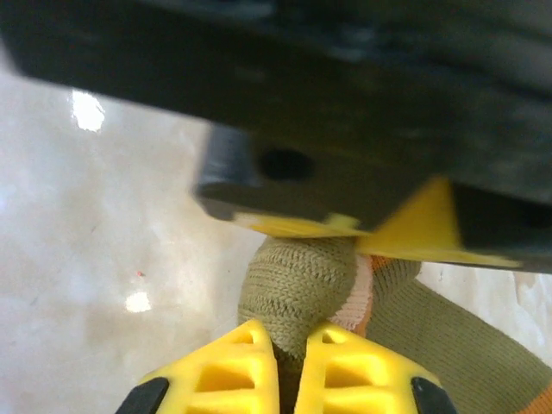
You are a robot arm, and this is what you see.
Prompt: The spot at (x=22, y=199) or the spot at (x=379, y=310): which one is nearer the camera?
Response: the spot at (x=22, y=199)

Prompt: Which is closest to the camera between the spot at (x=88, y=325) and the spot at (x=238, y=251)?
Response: the spot at (x=88, y=325)

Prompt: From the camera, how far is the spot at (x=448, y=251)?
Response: 58 mm

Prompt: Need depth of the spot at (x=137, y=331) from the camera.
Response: 99 mm

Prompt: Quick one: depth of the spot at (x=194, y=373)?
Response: 64 mm

